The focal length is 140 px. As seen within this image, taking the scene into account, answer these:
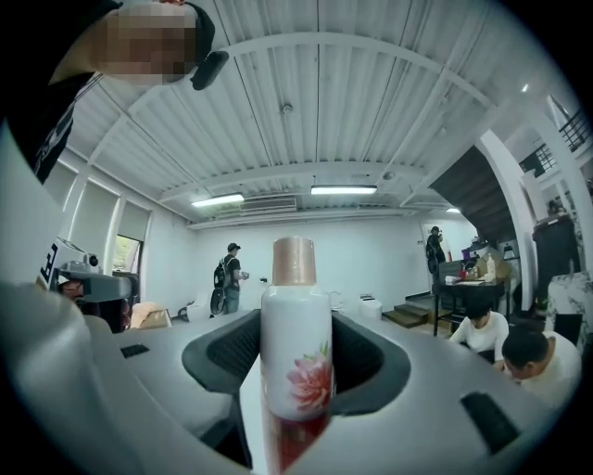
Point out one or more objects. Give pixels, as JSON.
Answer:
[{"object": "bottle", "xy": [296, 356]}]

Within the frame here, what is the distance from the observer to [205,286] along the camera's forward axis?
11.069ft

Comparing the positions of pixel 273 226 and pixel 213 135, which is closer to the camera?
pixel 213 135

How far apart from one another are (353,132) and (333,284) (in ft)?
10.106

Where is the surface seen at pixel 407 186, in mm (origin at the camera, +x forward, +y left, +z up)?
(2609, -2499, 1172)

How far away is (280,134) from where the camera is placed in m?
1.553

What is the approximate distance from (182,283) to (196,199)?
219.6 centimetres

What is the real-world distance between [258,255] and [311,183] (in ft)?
7.155

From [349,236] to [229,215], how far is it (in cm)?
314.2

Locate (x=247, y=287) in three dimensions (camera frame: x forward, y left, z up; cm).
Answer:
(334.5, 127.0, -124.5)

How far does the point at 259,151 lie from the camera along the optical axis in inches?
71.53

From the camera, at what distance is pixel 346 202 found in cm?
341.0

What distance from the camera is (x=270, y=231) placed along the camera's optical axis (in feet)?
11.842

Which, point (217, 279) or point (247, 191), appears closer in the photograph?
point (217, 279)

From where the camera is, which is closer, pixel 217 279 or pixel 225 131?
pixel 225 131

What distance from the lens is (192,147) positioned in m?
1.508

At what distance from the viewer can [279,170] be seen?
208.2cm

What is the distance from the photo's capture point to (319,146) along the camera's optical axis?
69.58 inches
